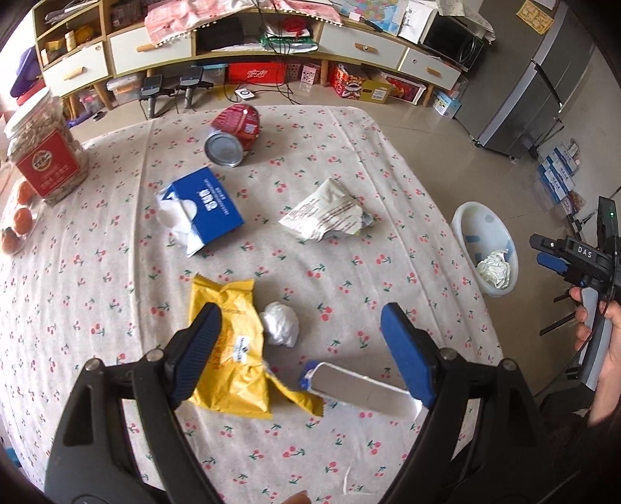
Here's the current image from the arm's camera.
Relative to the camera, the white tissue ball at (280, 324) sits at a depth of 18.9 centimetres.
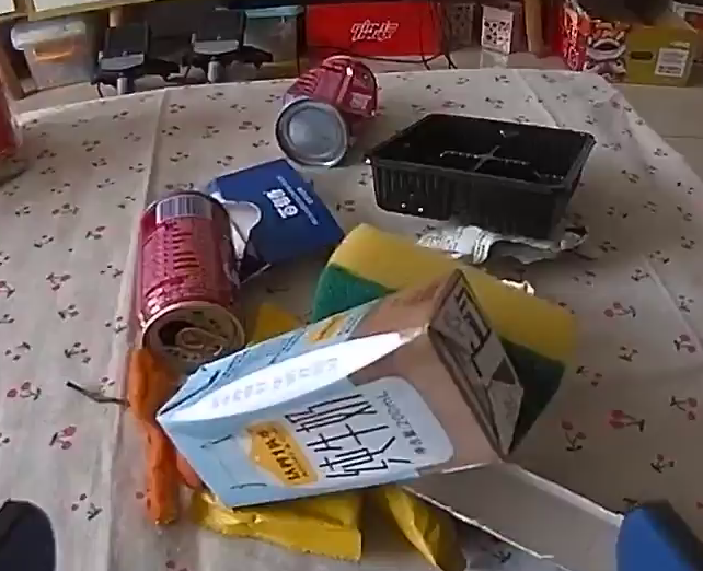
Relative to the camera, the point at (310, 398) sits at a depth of 19.6 centimetres.
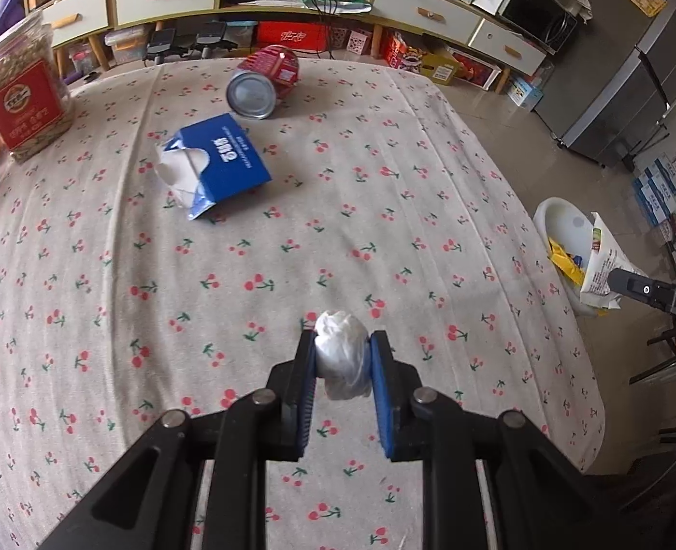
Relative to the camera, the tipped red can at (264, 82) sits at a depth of 21.7 centimetres.
